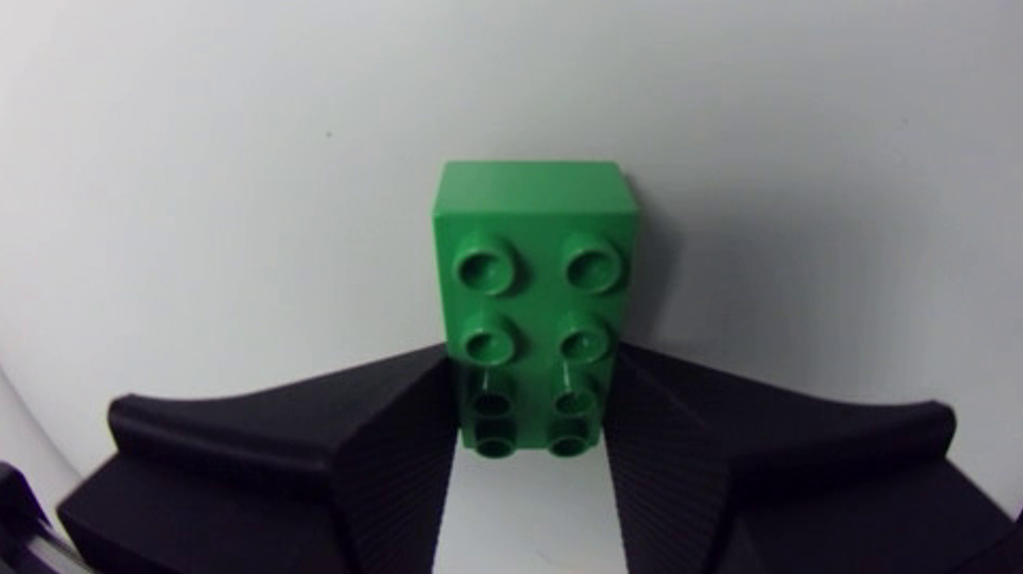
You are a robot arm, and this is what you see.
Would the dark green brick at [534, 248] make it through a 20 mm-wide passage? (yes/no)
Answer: no
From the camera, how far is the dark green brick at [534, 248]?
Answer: Depth: 7.7 cm.
